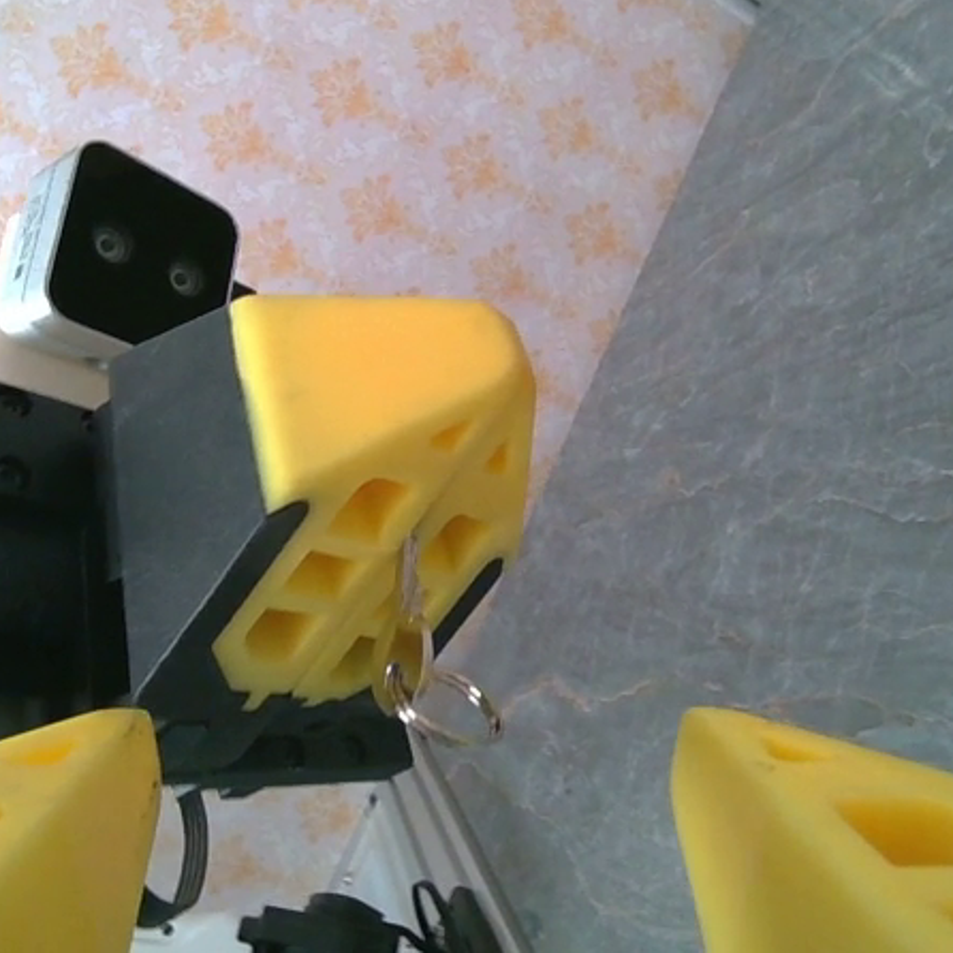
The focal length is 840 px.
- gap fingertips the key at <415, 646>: 0.040 m
